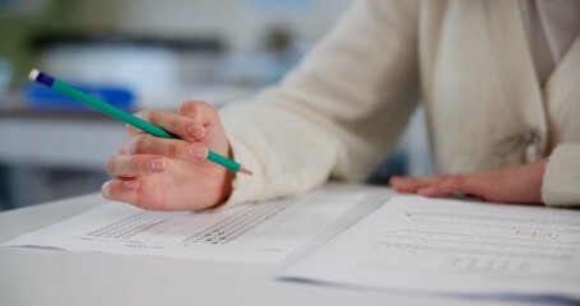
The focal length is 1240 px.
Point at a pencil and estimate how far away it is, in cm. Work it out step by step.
Location: (123, 115)
Endpoints: (31, 72), (250, 174)
Size in the image = sqrt((250 - 31)^2 + (174 - 72)^2) = 242 px
True size: about 17.5 cm
Distance = focal length * true size / size in the image = 1240 * 17.5 / 242 = 89.7 cm
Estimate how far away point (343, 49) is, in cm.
124.7
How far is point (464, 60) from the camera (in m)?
1.18
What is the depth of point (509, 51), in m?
1.15
